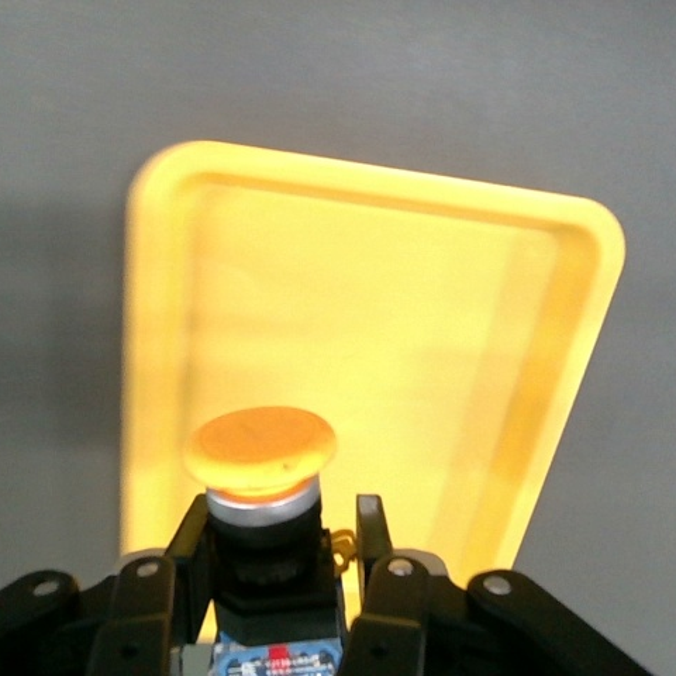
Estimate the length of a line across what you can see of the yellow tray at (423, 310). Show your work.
Actual size: about 26.8 cm
Opposite edges: (126, 341), (577, 387)
Size in pixels = sqrt((577 - 126)^2 + (387 - 341)^2) = 453 px
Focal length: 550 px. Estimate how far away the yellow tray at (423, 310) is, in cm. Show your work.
Depth = focal length * actual size / size in pixels = 550 * 26.8 / 453 = 32.5 cm
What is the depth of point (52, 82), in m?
0.27
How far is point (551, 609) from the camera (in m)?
0.10
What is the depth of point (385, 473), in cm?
37.6
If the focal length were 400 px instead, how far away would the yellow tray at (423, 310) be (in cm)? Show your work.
Depth = focal length * actual size / size in pixels = 400 * 26.8 / 453 = 23.7 cm
